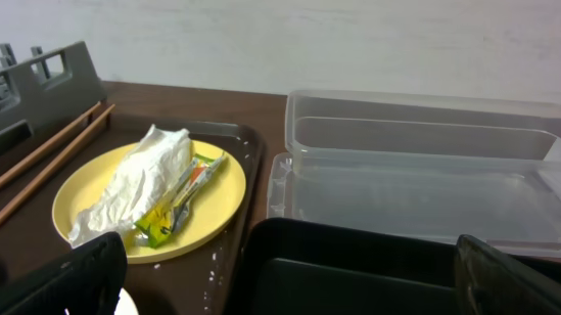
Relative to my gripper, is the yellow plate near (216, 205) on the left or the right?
left
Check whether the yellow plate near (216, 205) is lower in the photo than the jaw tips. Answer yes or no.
no
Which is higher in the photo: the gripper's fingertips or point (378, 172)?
point (378, 172)
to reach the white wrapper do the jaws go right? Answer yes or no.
no
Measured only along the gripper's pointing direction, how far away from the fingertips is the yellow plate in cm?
approx. 21.4 centimetres
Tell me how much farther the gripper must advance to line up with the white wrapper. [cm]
approx. 23.3 centimetres
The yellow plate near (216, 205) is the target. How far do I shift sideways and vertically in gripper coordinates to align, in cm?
left by 7.2 centimetres, down by 13.1 centimetres
